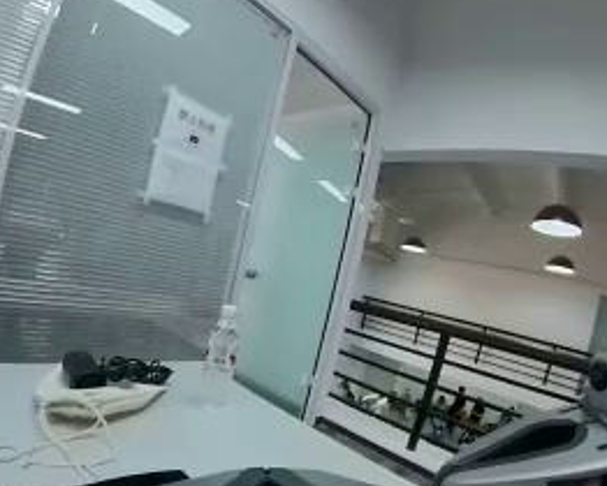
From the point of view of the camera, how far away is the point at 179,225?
4.698ft

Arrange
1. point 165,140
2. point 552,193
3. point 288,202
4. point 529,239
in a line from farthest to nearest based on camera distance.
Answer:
1. point 529,239
2. point 552,193
3. point 288,202
4. point 165,140

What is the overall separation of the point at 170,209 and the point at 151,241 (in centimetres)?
15.7

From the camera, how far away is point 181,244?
144.9 cm

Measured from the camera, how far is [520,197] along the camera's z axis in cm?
422.6

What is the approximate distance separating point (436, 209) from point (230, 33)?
426.1cm

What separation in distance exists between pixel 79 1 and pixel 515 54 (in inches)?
99.66

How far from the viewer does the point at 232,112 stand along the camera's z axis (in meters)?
1.587

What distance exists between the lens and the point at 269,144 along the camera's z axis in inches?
69.67

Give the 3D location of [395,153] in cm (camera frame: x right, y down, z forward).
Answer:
(68.1, -67.2, 260.4)

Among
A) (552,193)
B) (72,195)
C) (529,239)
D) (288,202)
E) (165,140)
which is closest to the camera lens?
(72,195)

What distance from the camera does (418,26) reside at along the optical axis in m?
2.685

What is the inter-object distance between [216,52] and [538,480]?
1740mm

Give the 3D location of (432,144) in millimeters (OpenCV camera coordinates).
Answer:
(892, -695, 2395)

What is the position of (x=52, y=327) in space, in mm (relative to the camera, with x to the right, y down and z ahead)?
(-900, 281, 1041)

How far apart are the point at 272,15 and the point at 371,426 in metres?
2.673

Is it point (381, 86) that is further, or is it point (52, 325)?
point (381, 86)

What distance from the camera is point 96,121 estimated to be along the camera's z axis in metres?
1.123

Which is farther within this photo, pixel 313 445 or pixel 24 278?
pixel 24 278

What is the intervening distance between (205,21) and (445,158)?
5.861ft

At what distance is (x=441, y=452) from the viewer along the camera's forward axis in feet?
6.702

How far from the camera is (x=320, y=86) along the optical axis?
214.4 cm

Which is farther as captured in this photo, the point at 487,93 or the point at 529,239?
the point at 529,239
